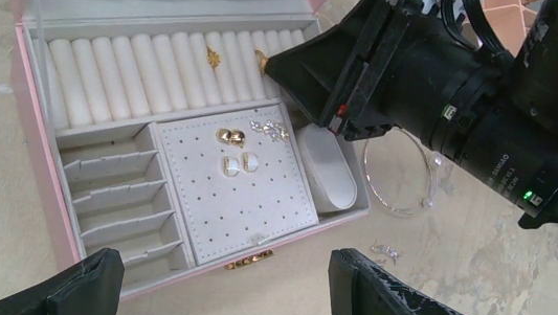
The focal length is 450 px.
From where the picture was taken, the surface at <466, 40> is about 26.4 centimeters away.
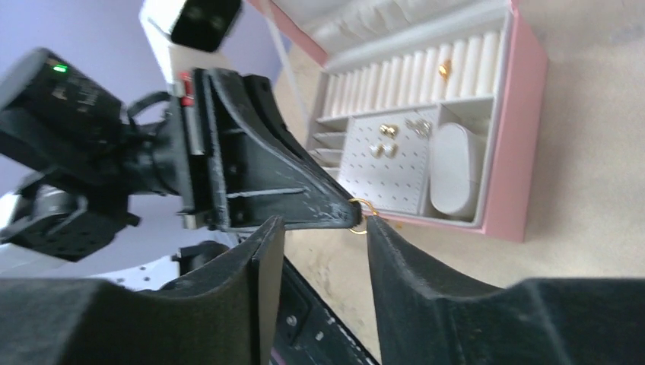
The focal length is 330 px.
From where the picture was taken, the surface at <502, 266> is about 28.9 centimeters away.
